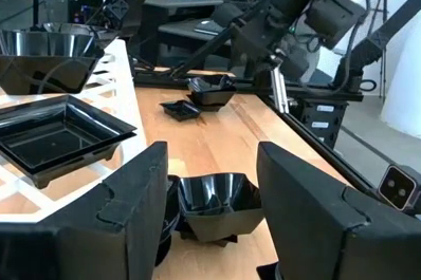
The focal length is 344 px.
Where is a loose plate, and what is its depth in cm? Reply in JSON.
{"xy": [218, 203], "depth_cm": 34.2}
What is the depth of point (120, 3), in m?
0.69
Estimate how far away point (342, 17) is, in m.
0.50
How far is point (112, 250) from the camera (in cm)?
5.0
